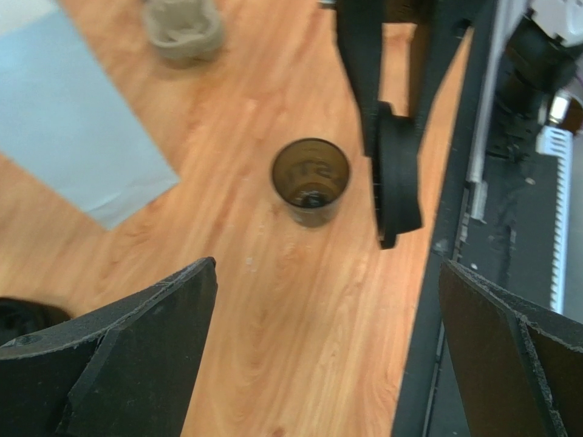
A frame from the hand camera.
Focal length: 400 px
Distance from the takeout coffee at column 311, row 180 to point column 518, row 303?
Options: 43.0 centimetres | 80.9 centimetres | 286.5 centimetres | 152.3 centimetres
43.0 centimetres
Which is further into the scene, the takeout coffee at column 311, row 180 or point column 322, row 79?
Options: point column 322, row 79 | the takeout coffee at column 311, row 180
point column 322, row 79
Tell me the distance from the camera to point column 310, row 199.
Options: 52.6 centimetres | 30.9 centimetres | 152.1 centimetres | 89.4 centimetres
52.6 centimetres
Find out if point column 518, row 303 is farther than 7 centimetres from the camera
Options: No | Yes
Yes
Estimate how far from the lens point column 495, row 85 is.
Options: 56.7 centimetres | 28.3 centimetres
56.7 centimetres
